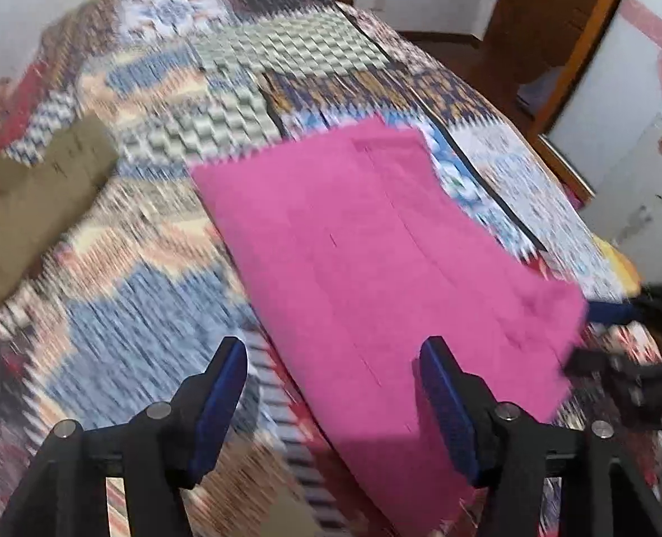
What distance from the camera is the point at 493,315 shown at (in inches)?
6.26

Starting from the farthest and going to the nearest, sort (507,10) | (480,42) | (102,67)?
(480,42) → (507,10) → (102,67)

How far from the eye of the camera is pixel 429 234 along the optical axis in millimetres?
187

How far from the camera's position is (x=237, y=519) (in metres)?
0.108

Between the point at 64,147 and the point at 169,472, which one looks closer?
the point at 169,472

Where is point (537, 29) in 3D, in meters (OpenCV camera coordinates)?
(1.188, -1.360, 1.354)

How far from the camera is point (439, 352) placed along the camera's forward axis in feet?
0.342

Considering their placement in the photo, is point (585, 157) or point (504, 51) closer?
point (585, 157)

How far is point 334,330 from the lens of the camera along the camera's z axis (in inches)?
6.15

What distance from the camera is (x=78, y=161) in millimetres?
253

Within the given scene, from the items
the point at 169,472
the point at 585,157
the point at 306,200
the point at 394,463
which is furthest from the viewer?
the point at 585,157

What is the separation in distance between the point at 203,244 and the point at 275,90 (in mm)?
229

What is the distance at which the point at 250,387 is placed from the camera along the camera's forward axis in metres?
0.151

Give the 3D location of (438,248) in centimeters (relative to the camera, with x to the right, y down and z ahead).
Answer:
(5.8, -1.1, 18.2)

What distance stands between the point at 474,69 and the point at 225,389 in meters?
2.159

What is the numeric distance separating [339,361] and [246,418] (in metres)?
0.049

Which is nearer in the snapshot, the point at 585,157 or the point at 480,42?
the point at 585,157

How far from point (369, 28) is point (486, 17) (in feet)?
6.375

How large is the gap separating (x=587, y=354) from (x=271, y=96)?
36.4cm

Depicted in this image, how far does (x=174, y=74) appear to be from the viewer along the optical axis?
1.045 feet

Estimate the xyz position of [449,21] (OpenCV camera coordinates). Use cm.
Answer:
(75.8, -157.5, 169.4)

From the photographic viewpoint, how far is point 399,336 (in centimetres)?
15.2

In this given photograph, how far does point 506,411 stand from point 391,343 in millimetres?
79
